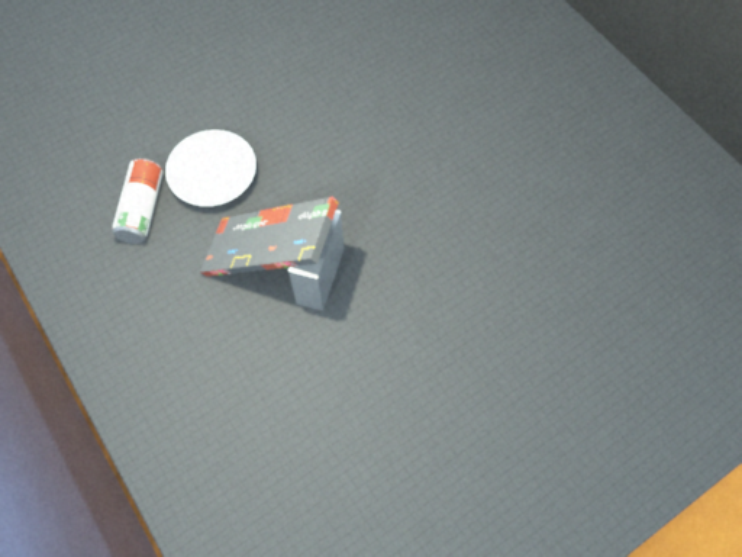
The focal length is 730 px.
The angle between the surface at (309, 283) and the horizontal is 89°.
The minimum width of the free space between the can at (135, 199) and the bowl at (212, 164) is 9mm.
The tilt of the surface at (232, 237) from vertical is 52°.
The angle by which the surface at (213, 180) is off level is 0°.
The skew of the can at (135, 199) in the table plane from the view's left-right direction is 85°.
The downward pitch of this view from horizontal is 65°.
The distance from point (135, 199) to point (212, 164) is 150mm.
